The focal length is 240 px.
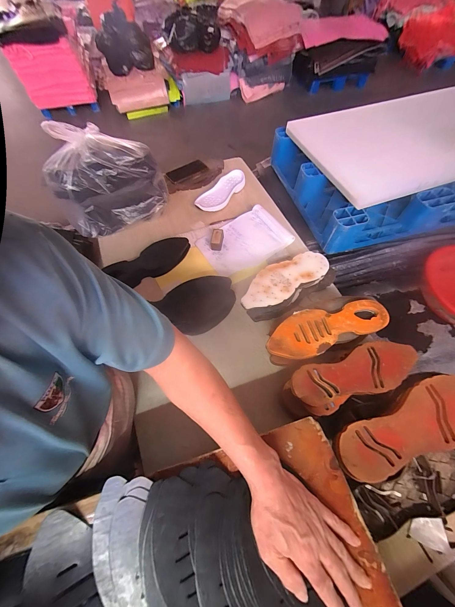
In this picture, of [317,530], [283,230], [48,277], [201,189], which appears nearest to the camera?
[48,277]

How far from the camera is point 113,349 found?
275 mm

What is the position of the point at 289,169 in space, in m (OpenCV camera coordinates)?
(0.289, -0.619, 1.103)

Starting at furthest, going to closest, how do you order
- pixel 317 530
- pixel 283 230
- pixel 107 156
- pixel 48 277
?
pixel 283 230 → pixel 107 156 → pixel 317 530 → pixel 48 277

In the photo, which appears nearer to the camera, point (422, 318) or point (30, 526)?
point (30, 526)

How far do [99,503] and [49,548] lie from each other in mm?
65

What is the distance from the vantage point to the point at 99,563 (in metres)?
0.311

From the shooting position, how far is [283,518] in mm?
293

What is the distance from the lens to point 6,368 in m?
0.192

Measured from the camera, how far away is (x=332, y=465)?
368 millimetres

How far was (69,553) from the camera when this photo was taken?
1.017 ft

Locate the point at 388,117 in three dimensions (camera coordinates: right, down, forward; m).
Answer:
(0.721, -0.832, 1.068)

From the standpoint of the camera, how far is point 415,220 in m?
0.851

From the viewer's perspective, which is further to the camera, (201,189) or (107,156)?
(201,189)

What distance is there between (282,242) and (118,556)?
0.815 m

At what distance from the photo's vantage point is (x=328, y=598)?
0.915 feet

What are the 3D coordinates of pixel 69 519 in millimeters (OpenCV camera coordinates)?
(-215, 294, 325)

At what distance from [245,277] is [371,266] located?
658 millimetres

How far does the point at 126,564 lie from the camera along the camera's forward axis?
30.6cm

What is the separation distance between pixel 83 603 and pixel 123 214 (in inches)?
34.70

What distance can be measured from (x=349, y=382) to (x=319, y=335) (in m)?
0.110

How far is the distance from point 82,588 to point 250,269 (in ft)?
2.330

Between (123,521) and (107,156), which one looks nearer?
(123,521)
